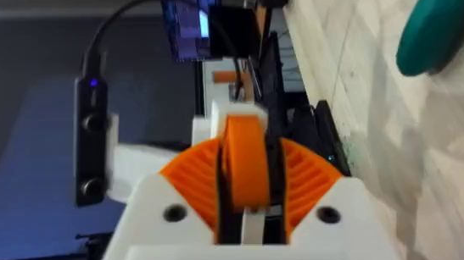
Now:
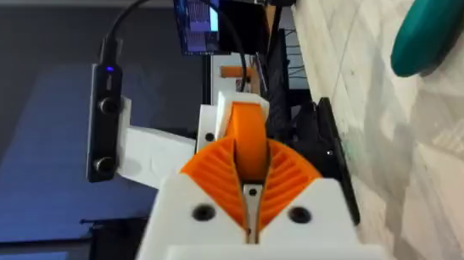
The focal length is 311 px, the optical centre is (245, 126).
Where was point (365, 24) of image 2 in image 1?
[363, 23]
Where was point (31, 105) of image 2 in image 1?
[21, 119]
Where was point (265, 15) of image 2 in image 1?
[256, 19]
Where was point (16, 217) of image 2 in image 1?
[9, 235]
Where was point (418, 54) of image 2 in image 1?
[427, 52]
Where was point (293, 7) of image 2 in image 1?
[284, 7]
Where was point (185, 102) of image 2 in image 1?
[178, 111]
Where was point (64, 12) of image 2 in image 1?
[51, 23]
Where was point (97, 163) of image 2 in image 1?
[85, 185]
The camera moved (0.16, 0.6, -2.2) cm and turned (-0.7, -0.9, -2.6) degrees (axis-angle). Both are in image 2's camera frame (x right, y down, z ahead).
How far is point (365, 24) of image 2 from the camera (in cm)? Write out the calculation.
In image 1: (363, 23)
Lens distortion: small
With the camera's turn undone = (363, 23) rotated by (0.7, 0.9, 2.6) degrees = (374, 24)
Disparity in x = 374 - 365 = 9 px, too small to triangulate
Estimated depth: about 36.8 cm
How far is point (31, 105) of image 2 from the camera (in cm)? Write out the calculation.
In image 1: (21, 119)
Lens distortion: small
With the camera's turn undone = (21, 119) rotated by (0.7, 0.9, 2.6) degrees = (29, 105)
Disparity in x = 29 - 31 = -2 px, too small to triangulate
Estimated depth: about 227.2 cm
